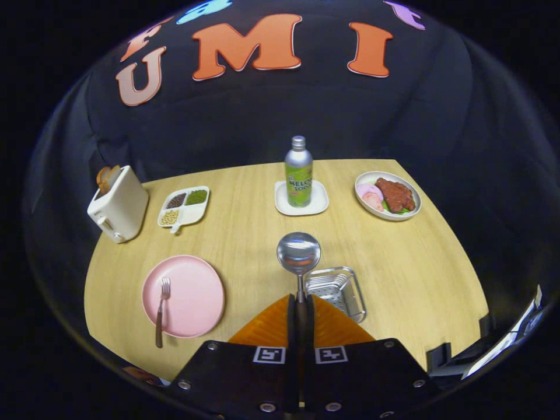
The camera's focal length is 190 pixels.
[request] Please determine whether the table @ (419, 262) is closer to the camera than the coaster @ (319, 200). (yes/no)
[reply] Yes.
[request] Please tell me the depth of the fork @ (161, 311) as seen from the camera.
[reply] About 28.7 cm.
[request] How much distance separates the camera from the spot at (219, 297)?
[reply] About 31.6 cm.
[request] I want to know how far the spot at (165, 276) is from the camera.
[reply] About 35.1 cm.
